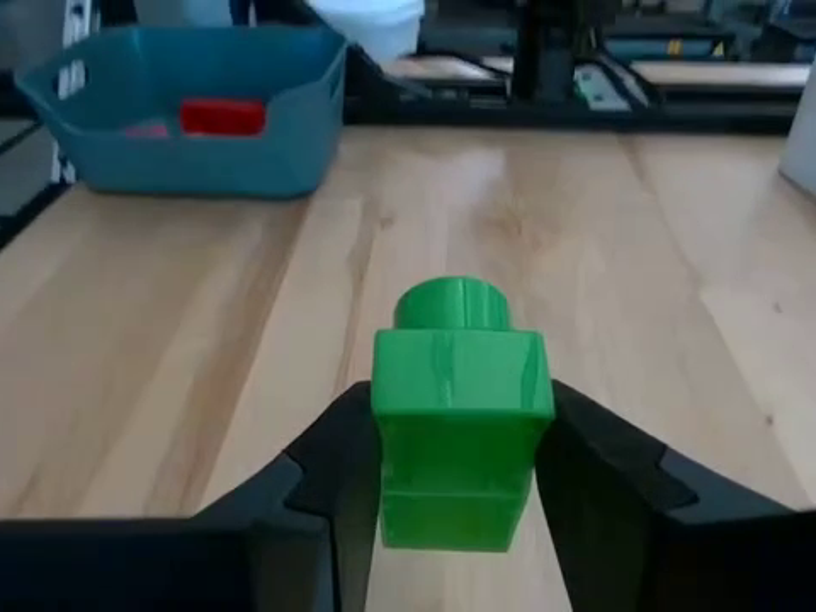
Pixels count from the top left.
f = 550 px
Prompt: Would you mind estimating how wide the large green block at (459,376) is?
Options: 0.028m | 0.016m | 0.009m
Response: 0.028m

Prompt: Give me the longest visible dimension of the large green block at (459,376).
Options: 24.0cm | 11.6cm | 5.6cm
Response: 5.6cm

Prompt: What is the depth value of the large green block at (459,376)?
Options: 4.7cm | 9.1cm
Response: 9.1cm

